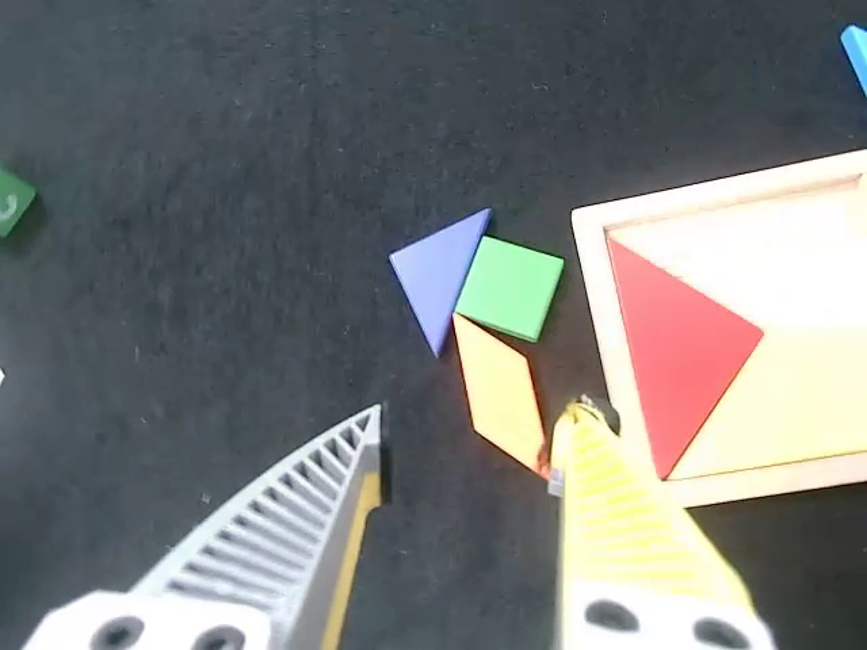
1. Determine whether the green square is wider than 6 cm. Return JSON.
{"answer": false}
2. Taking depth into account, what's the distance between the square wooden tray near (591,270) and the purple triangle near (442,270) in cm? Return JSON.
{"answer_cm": 5.9}
